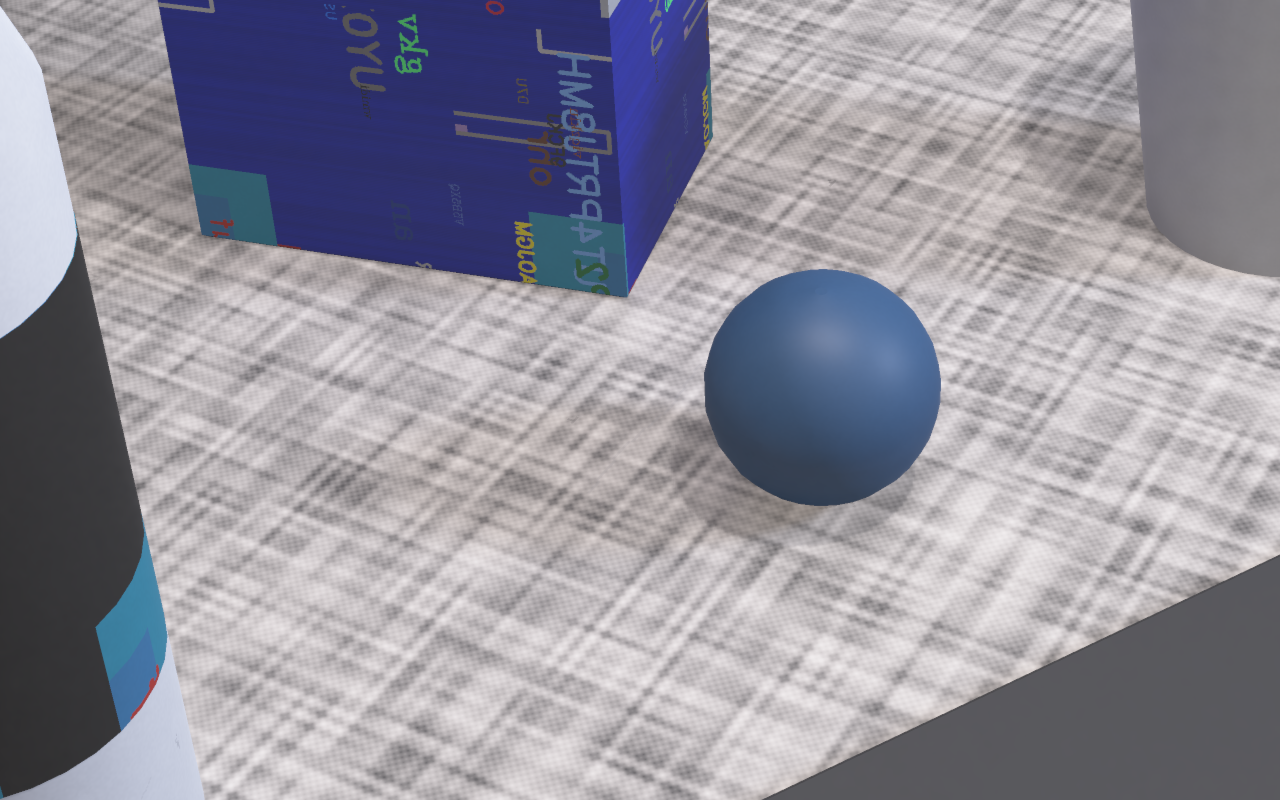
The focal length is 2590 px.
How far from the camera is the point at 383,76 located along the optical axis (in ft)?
1.68

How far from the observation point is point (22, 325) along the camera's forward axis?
0.34 m

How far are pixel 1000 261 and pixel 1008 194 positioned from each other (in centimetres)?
2.5

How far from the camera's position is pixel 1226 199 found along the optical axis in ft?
1.69

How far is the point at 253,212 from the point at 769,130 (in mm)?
116

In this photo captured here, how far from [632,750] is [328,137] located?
0.16 metres

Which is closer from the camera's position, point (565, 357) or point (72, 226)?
point (72, 226)

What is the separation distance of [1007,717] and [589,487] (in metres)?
0.10

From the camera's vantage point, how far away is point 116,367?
51.9 centimetres

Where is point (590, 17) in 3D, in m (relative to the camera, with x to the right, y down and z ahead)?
(-0.009, -0.072, 0.488)

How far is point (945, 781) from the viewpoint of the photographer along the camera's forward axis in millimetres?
404

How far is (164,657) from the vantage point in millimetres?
393

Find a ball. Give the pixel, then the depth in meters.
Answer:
(822, 387), 0.447 meters

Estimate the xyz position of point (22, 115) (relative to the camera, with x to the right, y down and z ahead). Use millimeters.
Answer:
(-78, -36, 329)

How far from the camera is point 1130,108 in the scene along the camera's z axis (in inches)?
22.66

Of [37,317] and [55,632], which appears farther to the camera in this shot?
[55,632]

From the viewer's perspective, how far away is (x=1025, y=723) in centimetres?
41.3

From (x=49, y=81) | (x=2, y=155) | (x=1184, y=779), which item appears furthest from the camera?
(x=49, y=81)
